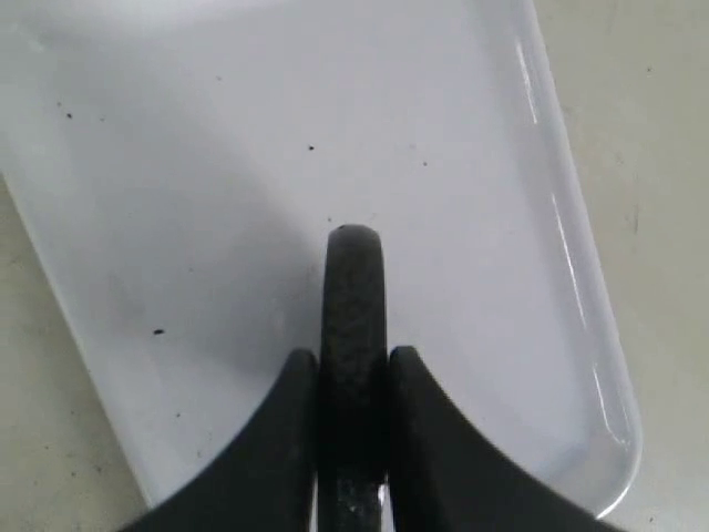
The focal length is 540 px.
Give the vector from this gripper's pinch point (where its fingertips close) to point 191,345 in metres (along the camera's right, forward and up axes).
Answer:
(-0.054, 0.064, -0.002)

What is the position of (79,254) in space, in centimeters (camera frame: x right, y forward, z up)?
(-8.4, 16.9, -0.3)

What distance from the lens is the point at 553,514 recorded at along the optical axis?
61mm

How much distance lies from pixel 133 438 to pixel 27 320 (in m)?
0.049

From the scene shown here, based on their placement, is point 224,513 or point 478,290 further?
point 478,290

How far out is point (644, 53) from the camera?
10.06 inches

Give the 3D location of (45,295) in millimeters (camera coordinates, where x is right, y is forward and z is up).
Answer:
(-94, 169, -16)

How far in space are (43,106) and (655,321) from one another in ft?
0.882

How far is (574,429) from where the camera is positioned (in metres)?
0.247

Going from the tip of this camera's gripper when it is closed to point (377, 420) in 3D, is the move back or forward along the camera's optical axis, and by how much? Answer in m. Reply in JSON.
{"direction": "back", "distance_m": 0.020}

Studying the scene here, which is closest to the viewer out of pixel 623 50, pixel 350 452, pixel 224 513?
pixel 224 513

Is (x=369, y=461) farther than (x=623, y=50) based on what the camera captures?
No

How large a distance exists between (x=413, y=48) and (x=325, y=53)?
36 mm

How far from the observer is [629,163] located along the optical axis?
254mm

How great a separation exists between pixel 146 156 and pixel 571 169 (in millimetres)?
169

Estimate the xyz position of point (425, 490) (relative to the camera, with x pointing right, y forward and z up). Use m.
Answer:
(0.009, 0.068, -0.031)

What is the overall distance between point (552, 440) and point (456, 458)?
191 millimetres

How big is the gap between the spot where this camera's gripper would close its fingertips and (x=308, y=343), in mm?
80

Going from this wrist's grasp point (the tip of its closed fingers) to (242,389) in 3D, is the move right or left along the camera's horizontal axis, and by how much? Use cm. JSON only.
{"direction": "left", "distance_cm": 3.8}

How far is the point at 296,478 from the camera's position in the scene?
0.077m

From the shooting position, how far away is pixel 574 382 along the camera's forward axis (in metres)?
0.245

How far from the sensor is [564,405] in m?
0.244

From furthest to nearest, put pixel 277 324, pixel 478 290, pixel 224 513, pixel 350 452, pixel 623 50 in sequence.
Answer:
pixel 623 50
pixel 478 290
pixel 277 324
pixel 350 452
pixel 224 513

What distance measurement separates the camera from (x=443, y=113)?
0.216 meters

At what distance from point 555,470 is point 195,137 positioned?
205 mm

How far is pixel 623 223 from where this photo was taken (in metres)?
0.254

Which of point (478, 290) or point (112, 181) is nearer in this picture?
point (112, 181)
